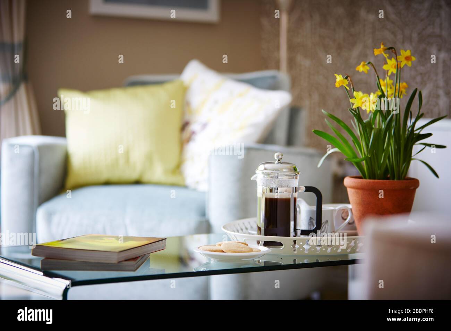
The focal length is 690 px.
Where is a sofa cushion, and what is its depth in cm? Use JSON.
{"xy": [122, 212], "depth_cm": 220.3}
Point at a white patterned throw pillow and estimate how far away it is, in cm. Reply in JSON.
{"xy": [222, 118], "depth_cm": 252.5}
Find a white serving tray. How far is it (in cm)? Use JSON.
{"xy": [295, 243], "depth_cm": 154.2}
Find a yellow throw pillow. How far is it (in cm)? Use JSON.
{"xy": [124, 135], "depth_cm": 253.1}
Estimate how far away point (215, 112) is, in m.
2.563
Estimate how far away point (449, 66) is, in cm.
296.3
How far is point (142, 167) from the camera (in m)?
2.528
